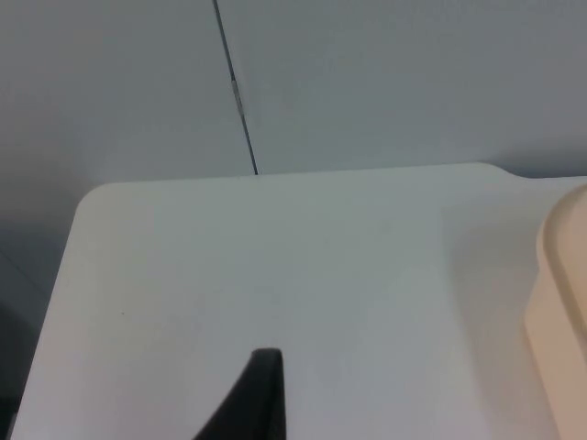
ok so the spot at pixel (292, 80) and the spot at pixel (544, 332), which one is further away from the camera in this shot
The spot at pixel (292, 80).
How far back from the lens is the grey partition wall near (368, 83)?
Approx. 56.8 cm.
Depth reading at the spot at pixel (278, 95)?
Approx. 58.1 cm.
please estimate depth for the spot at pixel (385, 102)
Approx. 58.9 cm.
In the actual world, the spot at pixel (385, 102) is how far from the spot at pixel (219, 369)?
Approx. 32.0 cm.
